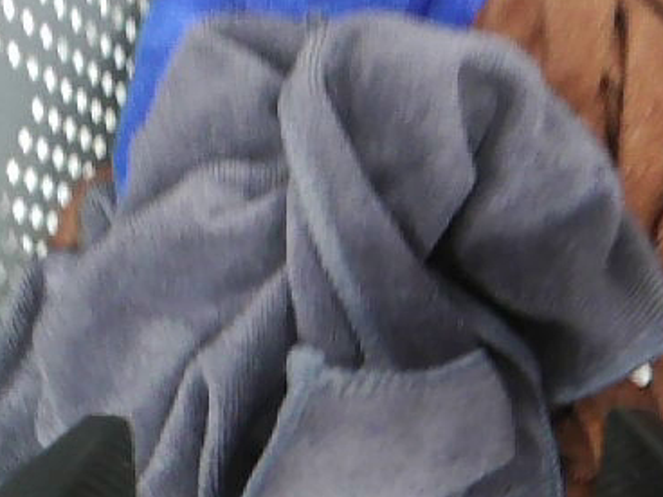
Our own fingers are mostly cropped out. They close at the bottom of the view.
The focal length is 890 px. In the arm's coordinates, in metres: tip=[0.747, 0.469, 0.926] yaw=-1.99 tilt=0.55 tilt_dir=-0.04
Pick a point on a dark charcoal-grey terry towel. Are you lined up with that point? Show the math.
Dark charcoal-grey terry towel: at (366, 301)
Going straight down, the gripper lands at: (418, 444)
Error right in the picture ≈ -0.019 m
Error up in the picture ≈ 0.031 m
Picture right, in the arm's axes = (cos(yaw), sin(yaw)) = (cos(-1.99), sin(-1.99)) = (-0.407, -0.913)
Picture up, in the arm's axes = (-sin(yaw), cos(yaw)) = (0.913, -0.407)
Move = error right × picture right + error up × picture up = -0.019 × (-0.407, -0.913) + 0.031 × (0.913, -0.407) = (0.036, 0.005) m
Goal = tip + move = (0.747, 0.469) + (0.036, 0.005) = (0.783, 0.474) m
Length of the move = √(0.036² + 0.005²) = 0.036 m
Lined up (within 0.02 m)? 0.036 ≥ 0.02, so no
